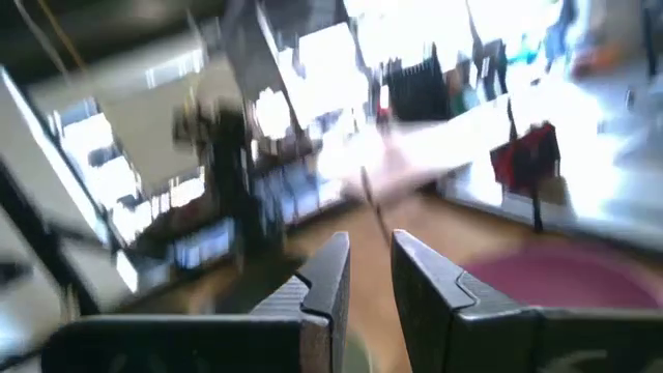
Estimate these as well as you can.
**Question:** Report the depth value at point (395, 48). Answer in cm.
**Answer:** Its depth is about 272.2cm.

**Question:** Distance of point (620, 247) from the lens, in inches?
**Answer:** About 14.1in.

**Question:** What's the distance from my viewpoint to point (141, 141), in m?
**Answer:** It's 2.730m away.

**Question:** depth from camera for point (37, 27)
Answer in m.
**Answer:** The depth is 2.463m.

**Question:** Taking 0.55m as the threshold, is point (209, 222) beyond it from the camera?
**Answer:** Yes

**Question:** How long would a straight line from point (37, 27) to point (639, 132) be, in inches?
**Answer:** Around 181.0in, point to point.

